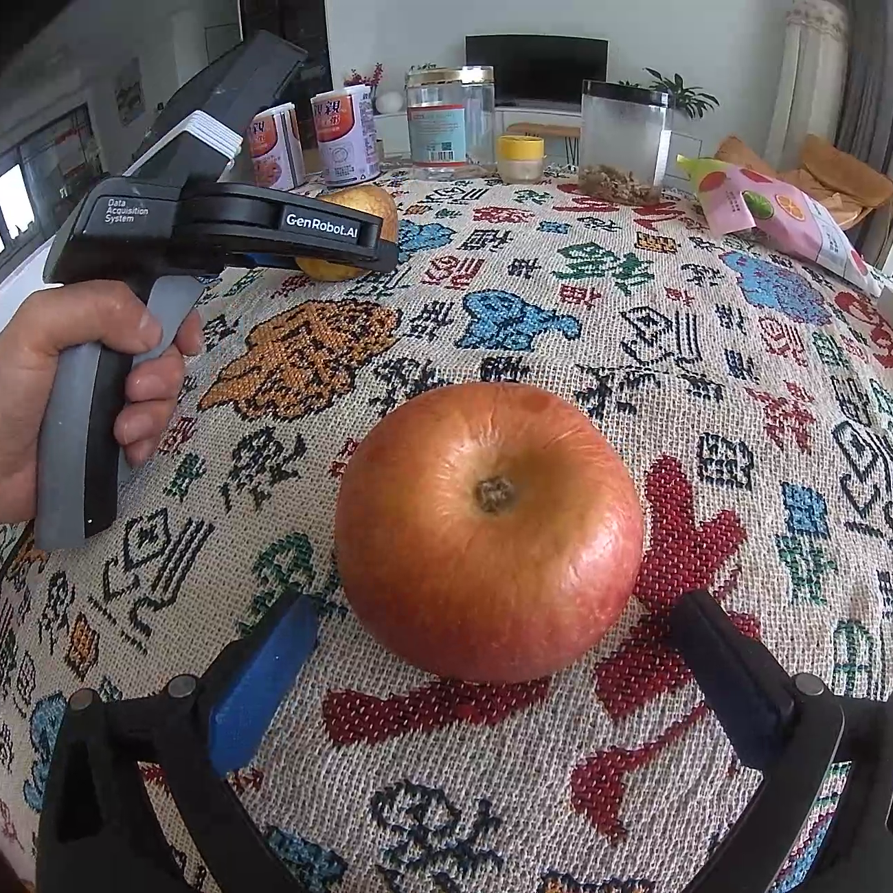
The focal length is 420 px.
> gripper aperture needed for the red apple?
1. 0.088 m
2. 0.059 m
2. 0.059 m
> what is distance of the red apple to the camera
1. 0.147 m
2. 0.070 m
2. 0.070 m
